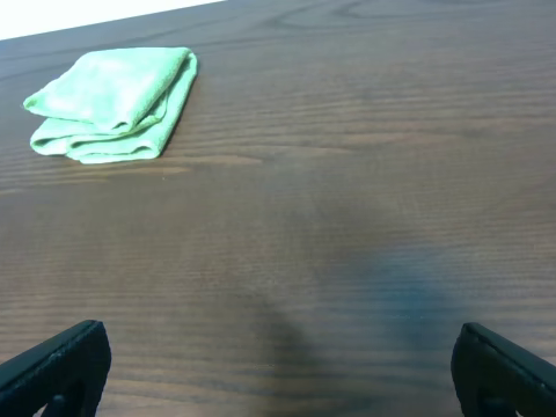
**Question:** Hey, which is nearer the camera, point (x=195, y=371) or point (x=203, y=194)?
**Answer:** Point (x=195, y=371)

**Question:** Of point (x=104, y=261) and point (x=216, y=61), which lies nearer to the camera?
**Answer:** Point (x=104, y=261)

**Question:** Is the camera more than 9 inches away from point (x=343, y=61)? True or false?
**Answer:** True

**Question:** In terms of depth, which comes first from the camera: point (x=475, y=195) or point (x=235, y=82)?
**Answer:** Point (x=475, y=195)

**Question:** Please give distance of point (x=475, y=195) from point (x=104, y=261). I need it in inches.
**Answer:** About 10.4 inches

**Question:** How far is point (x=216, y=61) away from point (x=203, y=194)? I need it in inches.
**Answer:** About 7.9 inches

